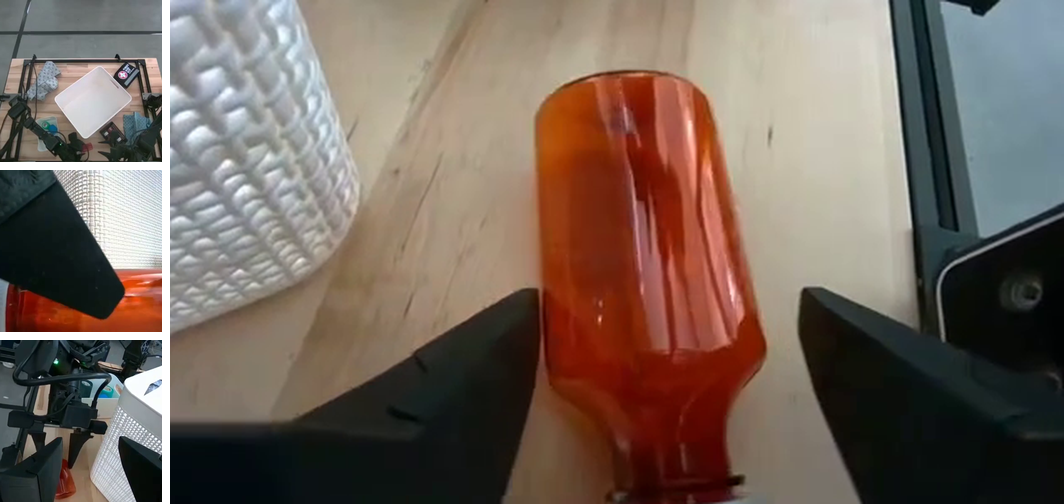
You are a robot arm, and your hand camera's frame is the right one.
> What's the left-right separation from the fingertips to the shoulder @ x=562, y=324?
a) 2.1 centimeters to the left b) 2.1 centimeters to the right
a
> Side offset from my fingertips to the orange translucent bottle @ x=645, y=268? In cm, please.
0.6 centimeters to the left
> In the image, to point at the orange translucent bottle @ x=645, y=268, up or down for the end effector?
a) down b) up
b
